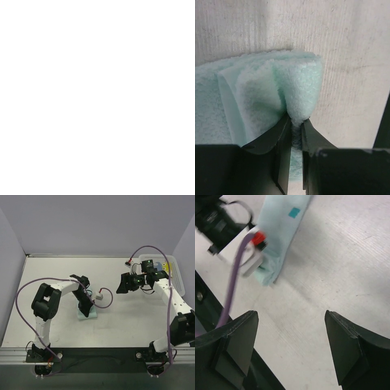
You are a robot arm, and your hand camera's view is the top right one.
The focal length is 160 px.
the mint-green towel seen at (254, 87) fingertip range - 52 millimeters
